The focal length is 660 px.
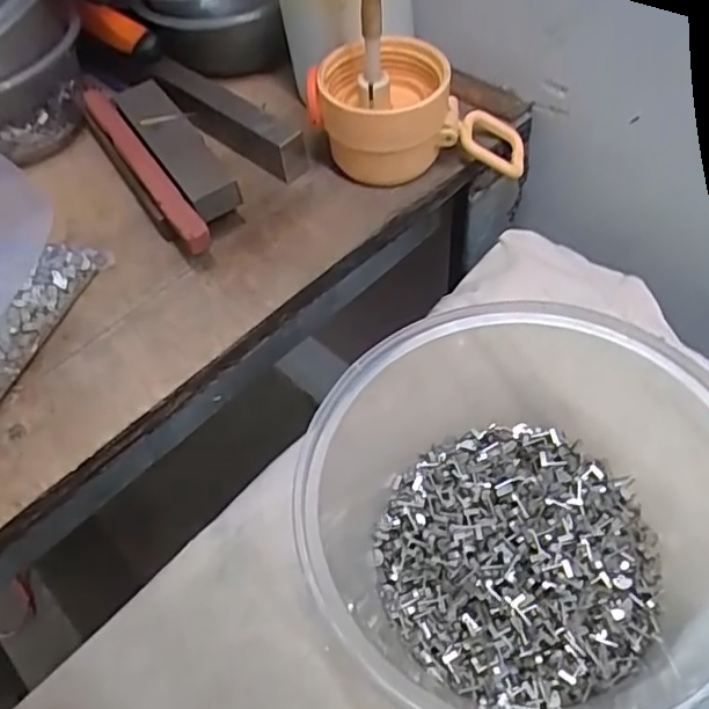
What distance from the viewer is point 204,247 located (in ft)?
1.026

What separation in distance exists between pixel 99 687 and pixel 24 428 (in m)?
0.109

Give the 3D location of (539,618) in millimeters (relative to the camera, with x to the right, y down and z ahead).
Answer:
(64, 91, 230)

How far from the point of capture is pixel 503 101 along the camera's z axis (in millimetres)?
372

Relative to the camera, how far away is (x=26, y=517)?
26.3cm

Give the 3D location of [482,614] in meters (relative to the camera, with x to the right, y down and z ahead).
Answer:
(0.046, 0.093, 0.236)

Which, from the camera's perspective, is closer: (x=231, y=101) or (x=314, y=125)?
(x=314, y=125)

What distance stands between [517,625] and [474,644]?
0.017 metres

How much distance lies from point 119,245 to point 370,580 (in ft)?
0.693

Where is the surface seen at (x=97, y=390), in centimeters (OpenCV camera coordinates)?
(-11.3, 1.6, 29.2)

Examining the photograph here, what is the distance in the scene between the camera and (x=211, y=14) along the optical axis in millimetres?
366

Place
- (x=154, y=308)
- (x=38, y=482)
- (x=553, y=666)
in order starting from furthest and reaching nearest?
(x=154, y=308) > (x=38, y=482) > (x=553, y=666)

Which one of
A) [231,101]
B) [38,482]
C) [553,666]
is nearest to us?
[553,666]

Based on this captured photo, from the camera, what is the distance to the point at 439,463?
0.266 meters

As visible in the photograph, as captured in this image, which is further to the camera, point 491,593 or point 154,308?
point 154,308

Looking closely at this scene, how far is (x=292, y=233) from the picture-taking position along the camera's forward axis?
13.17 inches

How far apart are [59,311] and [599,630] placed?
26.3cm

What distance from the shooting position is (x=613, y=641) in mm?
226

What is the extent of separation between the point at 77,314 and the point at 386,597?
0.193m

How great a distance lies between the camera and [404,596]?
0.813 feet

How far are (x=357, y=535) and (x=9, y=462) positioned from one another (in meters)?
0.146

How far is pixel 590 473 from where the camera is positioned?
0.256 metres

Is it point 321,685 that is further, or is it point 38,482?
point 38,482
